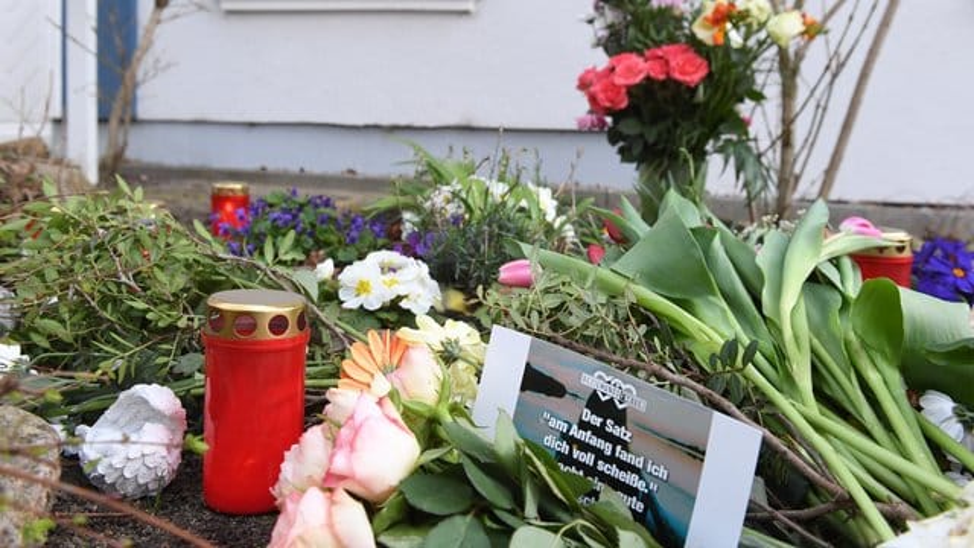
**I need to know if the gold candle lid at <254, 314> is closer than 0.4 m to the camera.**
No.

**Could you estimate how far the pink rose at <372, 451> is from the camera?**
I'd say 0.806 m.

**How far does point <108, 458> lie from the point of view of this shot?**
It's roughly 0.965 m from the lens.

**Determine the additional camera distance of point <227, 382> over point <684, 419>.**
Roughly 0.125 m.

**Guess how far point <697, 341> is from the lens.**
It's 0.933 m away.

